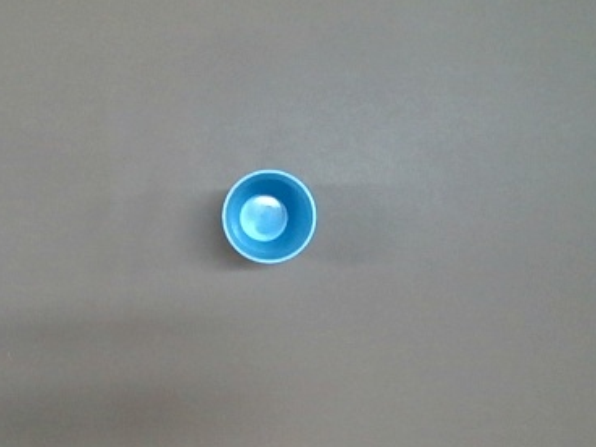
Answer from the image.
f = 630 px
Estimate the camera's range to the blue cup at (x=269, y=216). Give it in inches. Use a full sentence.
Relative to the camera, the blue cup at (x=269, y=216) sits at a depth of 24.3 inches.
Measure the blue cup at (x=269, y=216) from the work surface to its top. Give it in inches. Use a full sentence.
The blue cup at (x=269, y=216) stands 1.8 inches high.
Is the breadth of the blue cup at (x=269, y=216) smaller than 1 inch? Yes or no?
no
